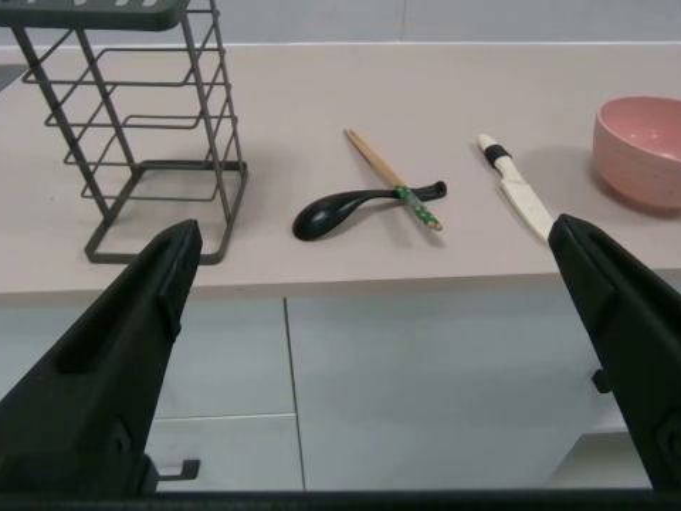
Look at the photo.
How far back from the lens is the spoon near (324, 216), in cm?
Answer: 41.6cm.
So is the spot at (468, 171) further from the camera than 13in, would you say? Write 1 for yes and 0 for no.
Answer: 1
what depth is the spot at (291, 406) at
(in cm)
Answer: 53.5cm.
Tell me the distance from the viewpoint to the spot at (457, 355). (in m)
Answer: 0.485m.
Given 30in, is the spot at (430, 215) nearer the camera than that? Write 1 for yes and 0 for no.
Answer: 1
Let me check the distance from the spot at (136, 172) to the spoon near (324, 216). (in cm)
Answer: 22.1cm.
